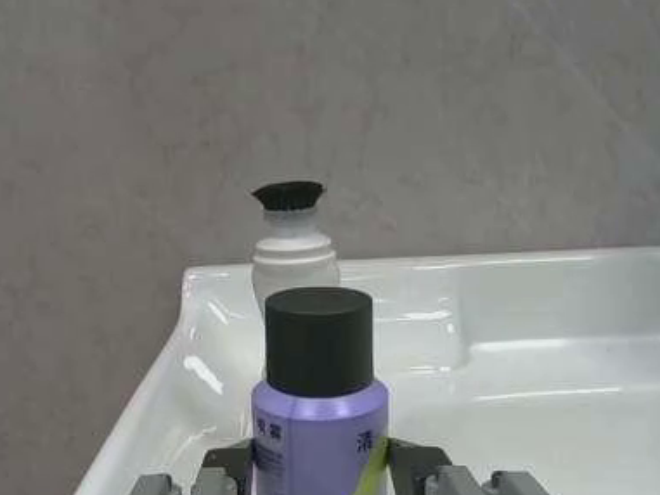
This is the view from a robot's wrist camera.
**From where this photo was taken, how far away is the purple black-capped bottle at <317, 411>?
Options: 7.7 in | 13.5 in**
7.7 in

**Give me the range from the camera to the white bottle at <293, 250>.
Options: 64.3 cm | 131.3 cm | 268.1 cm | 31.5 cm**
31.5 cm

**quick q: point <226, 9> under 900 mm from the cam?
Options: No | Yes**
Yes

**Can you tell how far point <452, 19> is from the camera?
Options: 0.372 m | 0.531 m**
0.531 m

